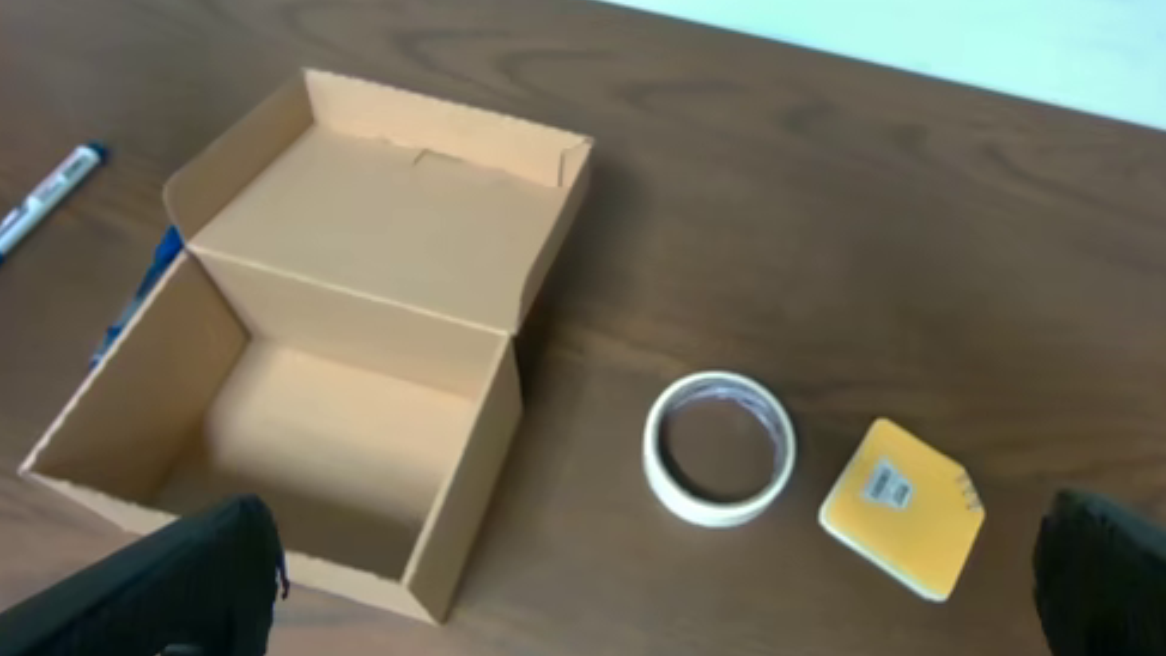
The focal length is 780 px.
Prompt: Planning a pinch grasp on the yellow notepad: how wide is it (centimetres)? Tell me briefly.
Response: About 8.2 cm, judging by the image.

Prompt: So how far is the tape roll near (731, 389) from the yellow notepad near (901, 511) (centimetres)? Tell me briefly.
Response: 12.2 cm or so.

